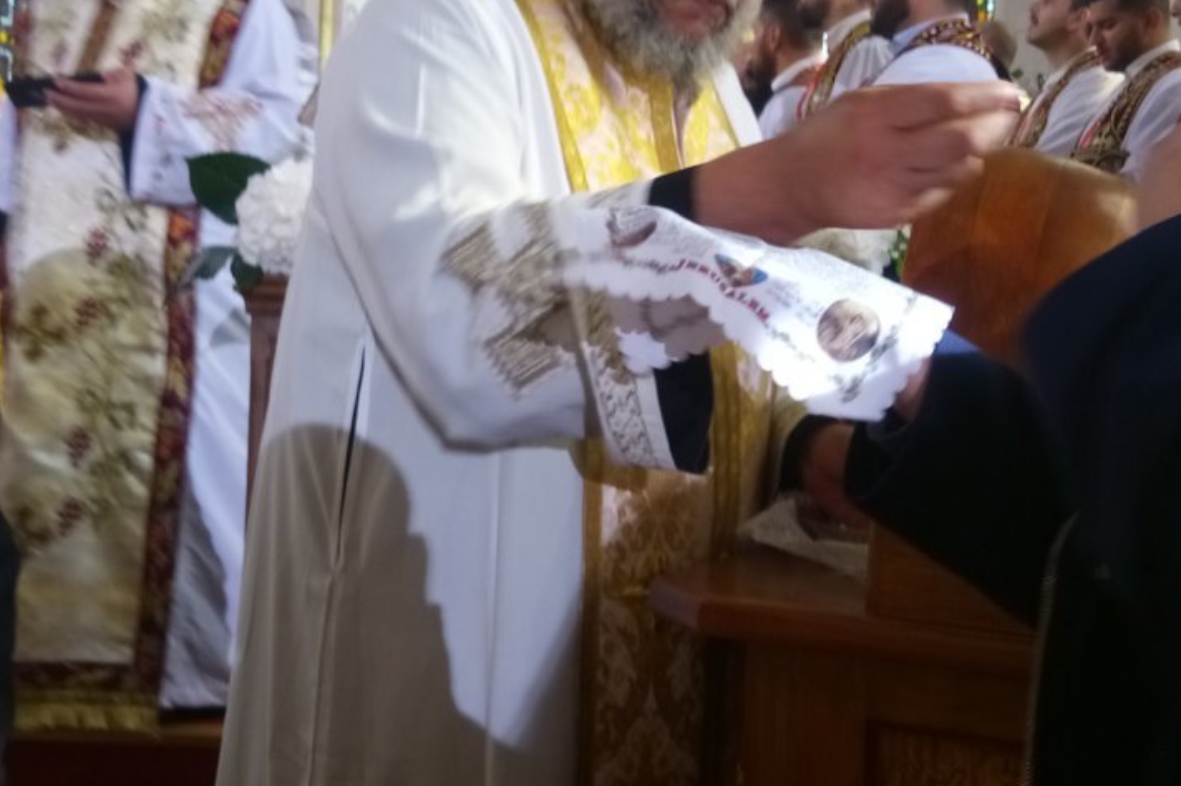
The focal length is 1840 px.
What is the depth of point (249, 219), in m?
3.793
